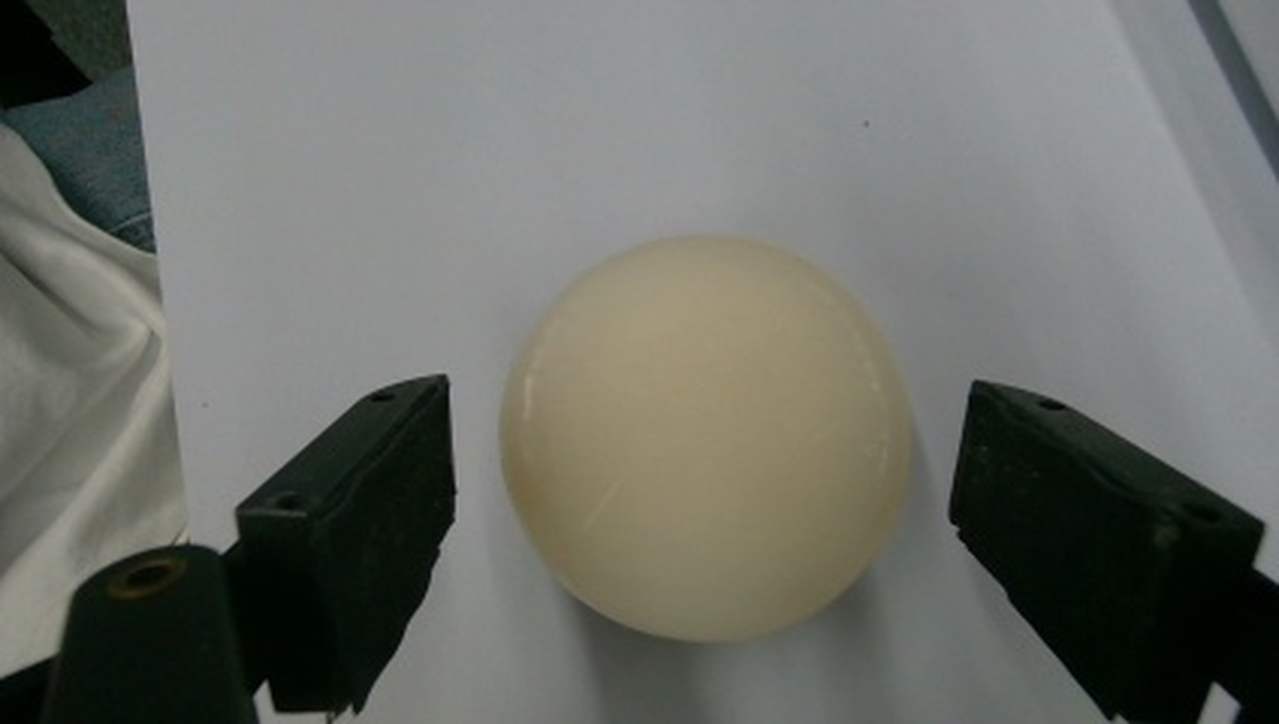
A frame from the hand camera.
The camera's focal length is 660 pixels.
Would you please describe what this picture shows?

A smooth, round, cream-coloured object rests on a pale surface between two dark gripper jaws, with some fabric visible at the left edge.

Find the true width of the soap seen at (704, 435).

About 6.2 cm across.

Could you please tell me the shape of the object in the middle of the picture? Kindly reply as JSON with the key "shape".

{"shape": "round"}

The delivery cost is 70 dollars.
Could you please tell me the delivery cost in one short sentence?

The delivery cost is 70 dollars.

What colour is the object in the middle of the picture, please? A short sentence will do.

The object is a pale cream colour.

